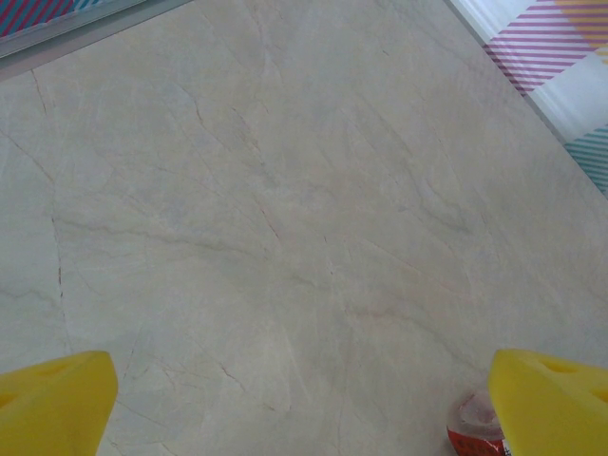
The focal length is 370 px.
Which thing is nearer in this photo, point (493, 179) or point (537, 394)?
point (537, 394)

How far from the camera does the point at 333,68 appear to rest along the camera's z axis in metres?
0.356

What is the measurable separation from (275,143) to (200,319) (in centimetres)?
15.0

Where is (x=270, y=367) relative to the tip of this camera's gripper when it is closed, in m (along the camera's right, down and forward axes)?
(-0.020, 0.059, 0.160)

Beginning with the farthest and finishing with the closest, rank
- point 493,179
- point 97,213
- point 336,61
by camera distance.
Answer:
point 493,179 → point 336,61 → point 97,213

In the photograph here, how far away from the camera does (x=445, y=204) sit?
36.6 cm

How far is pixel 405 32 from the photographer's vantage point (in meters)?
0.418

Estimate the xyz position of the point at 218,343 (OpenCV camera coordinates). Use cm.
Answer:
(-5.2, 7.5, 24.4)

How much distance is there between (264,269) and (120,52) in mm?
192

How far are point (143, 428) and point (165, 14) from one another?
11.87 inches

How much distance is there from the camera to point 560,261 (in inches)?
16.32

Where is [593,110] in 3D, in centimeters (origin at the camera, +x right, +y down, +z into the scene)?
(36.8, -14.8, 46.1)

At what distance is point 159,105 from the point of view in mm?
274

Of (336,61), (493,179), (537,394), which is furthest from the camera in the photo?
(493,179)

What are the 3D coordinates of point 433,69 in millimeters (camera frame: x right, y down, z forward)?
(153, -180, 419)

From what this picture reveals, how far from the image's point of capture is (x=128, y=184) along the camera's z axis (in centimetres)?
24.9

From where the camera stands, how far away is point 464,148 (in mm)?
402

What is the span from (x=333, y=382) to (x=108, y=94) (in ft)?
0.852

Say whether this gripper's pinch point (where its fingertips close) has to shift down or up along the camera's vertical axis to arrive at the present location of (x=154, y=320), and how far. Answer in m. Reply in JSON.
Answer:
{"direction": "down", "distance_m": 0.022}

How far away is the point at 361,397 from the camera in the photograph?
27.3 centimetres

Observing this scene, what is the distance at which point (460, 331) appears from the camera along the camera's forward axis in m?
0.328

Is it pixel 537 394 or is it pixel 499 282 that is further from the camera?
pixel 499 282

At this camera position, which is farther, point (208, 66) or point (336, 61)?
point (336, 61)

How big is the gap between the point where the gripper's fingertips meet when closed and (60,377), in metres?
0.053

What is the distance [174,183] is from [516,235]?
34.9 cm

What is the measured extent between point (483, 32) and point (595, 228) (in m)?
0.287

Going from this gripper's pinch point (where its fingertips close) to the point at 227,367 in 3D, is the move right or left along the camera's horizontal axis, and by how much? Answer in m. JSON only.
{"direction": "left", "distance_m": 0.047}
